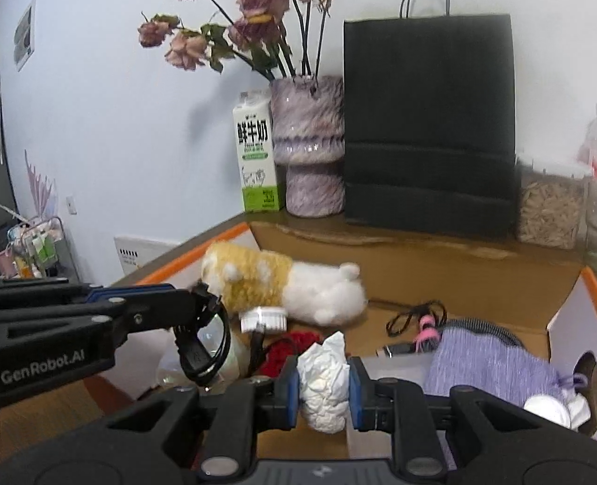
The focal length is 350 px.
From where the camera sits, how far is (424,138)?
1.506 ft

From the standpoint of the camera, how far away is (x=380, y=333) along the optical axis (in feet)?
0.933

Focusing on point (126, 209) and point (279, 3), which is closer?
point (279, 3)

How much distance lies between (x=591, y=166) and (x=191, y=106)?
852 millimetres

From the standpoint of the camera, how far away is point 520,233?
43.4cm

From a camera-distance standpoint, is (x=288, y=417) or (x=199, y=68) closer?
(x=288, y=417)

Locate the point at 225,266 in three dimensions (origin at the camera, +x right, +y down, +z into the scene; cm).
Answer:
(-5.3, 1.7, 24.8)

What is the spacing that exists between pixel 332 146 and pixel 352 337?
0.356 meters

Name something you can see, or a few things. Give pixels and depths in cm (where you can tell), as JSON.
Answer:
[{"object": "pink tie", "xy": [421, 323]}, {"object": "small white cap", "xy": [265, 319], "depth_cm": 26.4}, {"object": "yellow-and-white plush toy", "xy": [276, 281], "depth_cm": 28.2}, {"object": "purple knitted pouch", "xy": [487, 365], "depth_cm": 17.6}, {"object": "coiled black cable", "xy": [197, 347]}, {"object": "crumpled white tissue", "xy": [326, 380], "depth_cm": 11.7}]

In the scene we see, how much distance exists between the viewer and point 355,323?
30.1 cm

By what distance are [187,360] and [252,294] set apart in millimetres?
86

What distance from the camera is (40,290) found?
142mm

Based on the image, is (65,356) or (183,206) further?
(183,206)

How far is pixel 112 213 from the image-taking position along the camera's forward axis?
1185 mm

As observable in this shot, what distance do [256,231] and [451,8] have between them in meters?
0.490

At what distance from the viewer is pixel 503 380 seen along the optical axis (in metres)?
0.165

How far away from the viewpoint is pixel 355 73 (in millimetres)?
478

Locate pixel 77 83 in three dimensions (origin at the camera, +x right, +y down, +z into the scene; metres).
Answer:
(-0.858, -0.639, 1.048)
